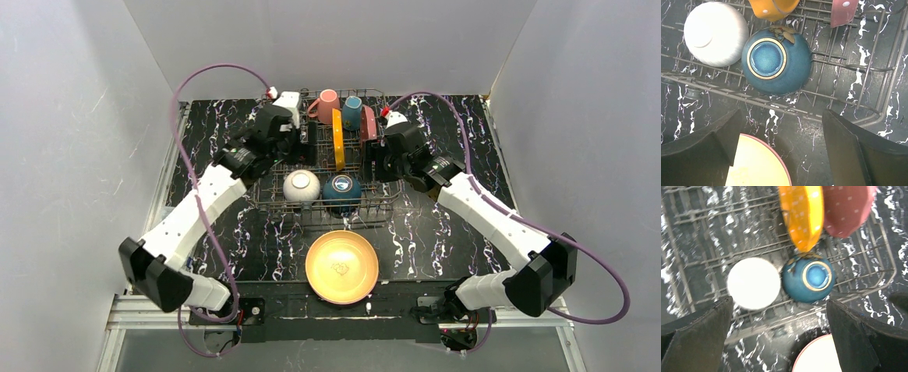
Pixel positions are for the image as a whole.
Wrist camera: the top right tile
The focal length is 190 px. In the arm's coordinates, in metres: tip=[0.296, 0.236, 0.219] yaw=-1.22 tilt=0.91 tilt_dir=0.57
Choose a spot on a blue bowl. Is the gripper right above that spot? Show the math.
Blue bowl: pixel (775, 62)
Spot straight below the gripper: (812, 99)
Gap right in the image ≈ -0.043 m
Gap up in the image ≈ 0.057 m
Image right, in the arm's axes = (cos(yaw), sin(yaw)) = (cos(-1.22), sin(-1.22)) = (0.344, -0.939)
Image up, in the arm's axes = (-sin(yaw), cos(yaw)) = (0.939, 0.344)
Move = gap right × image right + gap up × image up = -0.043 × (0.344, -0.939) + 0.057 × (0.939, 0.344) = (0.039, 0.060) m
Goal = tip + move = (0.296, 0.236) + (0.039, 0.060) = (0.335, 0.296) m
Length of the move = √(0.039² + 0.060²) = 0.072 m
Lined up (within 0.02 m)? 0.072 ≥ 0.02, so no
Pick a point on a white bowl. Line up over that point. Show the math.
White bowl: pixel (715, 33)
Spot straight below the gripper: (812, 99)
Gap right in the image ≈ -0.142 m
Gap up in the image ≈ 0.107 m
Image right, in the arm's axes = (cos(yaw), sin(yaw)) = (cos(-1.22), sin(-1.22)) = (0.344, -0.939)
Image up, in the arm's axes = (-sin(yaw), cos(yaw)) = (0.939, 0.344)
Move = gap right × image right + gap up × image up = -0.142 × (0.344, -0.939) + 0.107 × (0.939, 0.344) = (0.052, 0.170) m
Goal = tip + move = (0.296, 0.236) + (0.052, 0.170) = (0.348, 0.406) m
Length of the move = √(0.052² + 0.170²) = 0.178 m
Lined up before moving (within 0.02 m)? 0.178 ≥ 0.02, so no
